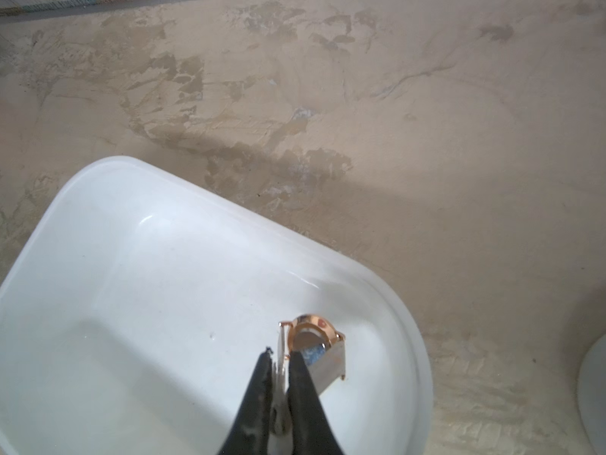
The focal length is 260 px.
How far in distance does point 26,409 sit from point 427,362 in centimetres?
22.7

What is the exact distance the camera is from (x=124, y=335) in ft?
0.656

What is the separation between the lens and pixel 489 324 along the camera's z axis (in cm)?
17.0

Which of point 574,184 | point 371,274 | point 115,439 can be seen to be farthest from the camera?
point 574,184

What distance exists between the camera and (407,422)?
109 millimetres

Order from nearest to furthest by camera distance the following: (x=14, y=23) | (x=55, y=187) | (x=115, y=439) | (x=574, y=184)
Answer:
(x=115, y=439), (x=574, y=184), (x=55, y=187), (x=14, y=23)

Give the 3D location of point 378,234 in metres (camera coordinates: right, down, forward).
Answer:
(0.054, 0.005, 0.192)

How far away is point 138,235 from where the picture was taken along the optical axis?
220 mm

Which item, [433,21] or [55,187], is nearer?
[433,21]

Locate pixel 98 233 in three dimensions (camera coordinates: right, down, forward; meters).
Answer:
(-0.170, 0.004, 0.198)

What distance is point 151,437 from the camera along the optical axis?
0.177 m

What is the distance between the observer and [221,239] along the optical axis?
0.205 m

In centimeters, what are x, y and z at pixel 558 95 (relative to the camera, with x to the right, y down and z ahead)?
(18.2, -8.8, 20.0)

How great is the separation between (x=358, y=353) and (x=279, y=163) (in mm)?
147

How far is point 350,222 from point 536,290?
11.8 centimetres

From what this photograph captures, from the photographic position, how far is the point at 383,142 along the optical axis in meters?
0.210

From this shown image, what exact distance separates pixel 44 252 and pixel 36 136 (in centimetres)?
21.2

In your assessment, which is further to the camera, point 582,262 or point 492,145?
point 492,145

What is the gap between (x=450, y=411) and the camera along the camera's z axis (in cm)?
16.1

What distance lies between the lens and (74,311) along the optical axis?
199mm

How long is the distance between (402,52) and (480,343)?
0.716 ft

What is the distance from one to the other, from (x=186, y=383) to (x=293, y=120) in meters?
0.217

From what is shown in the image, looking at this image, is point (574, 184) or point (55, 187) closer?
point (574, 184)
